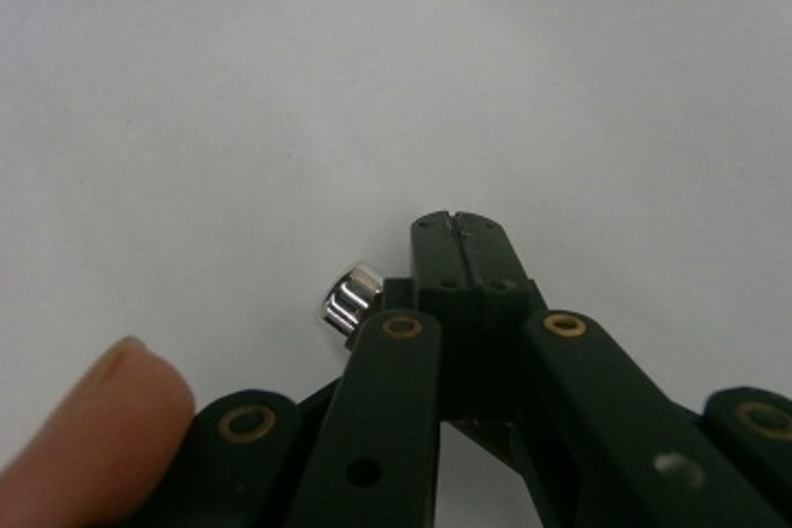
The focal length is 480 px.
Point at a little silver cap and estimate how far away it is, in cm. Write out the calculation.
Location: (346, 300)
Edge pixels: (333, 324), (370, 267)
Size in the image = √((370 - 333)² + (324 - 267)²) = 68 px
Actual size ≈ 1.8 cm
Depth = focal length · actual size / size in the image = 480 · 1.8 / 68 = 12.7 cm
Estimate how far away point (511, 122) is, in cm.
13.1
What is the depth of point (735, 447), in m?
0.06
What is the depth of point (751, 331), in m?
0.12
